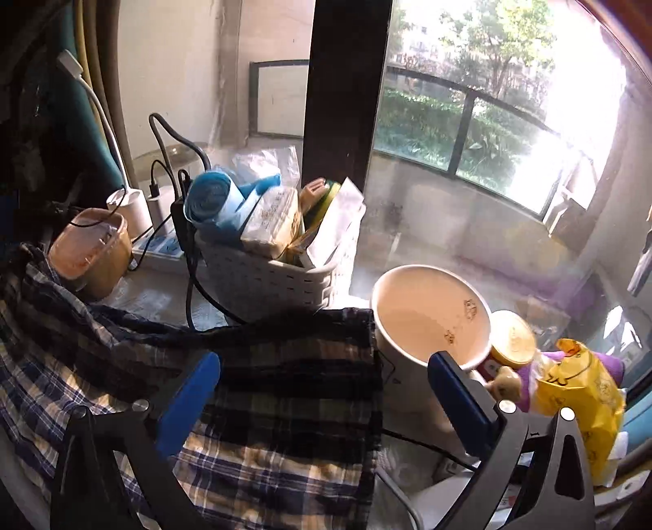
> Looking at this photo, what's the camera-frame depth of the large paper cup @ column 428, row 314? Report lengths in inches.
8.1 inches
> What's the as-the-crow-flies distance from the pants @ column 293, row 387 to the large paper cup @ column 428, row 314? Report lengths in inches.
5.2 inches
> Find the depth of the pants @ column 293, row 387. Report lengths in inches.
5.8 inches
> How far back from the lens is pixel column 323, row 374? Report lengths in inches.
5.9 inches
